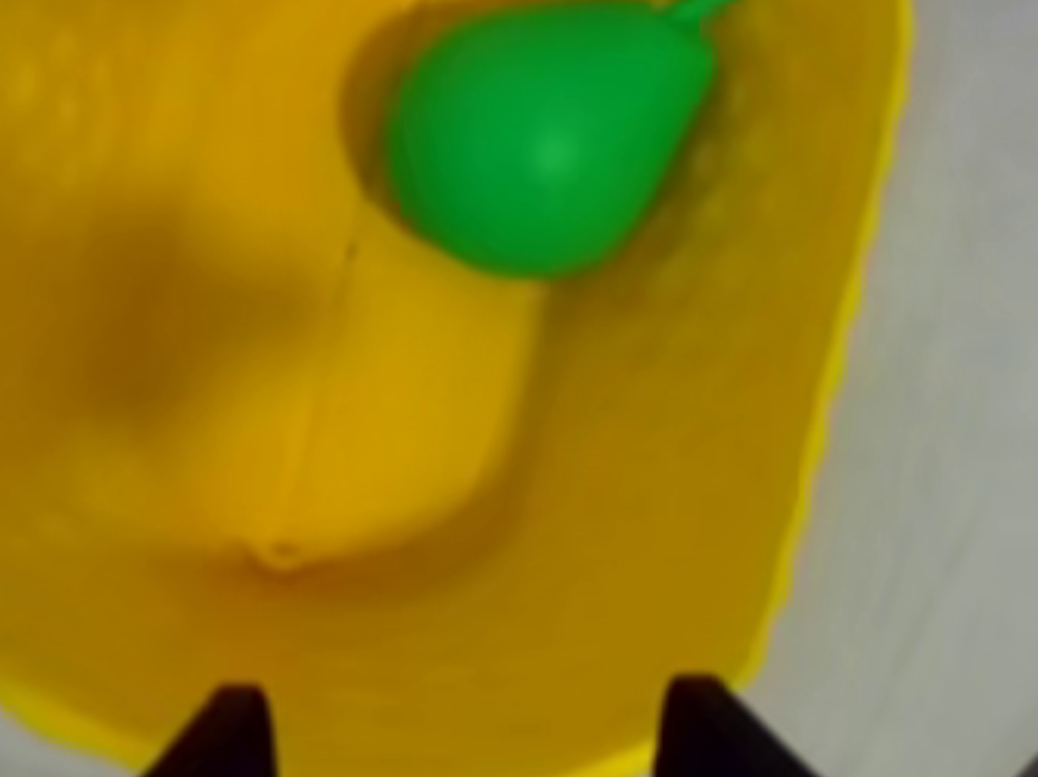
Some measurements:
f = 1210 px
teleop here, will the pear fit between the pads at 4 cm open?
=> no
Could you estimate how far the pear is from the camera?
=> 25.8 cm
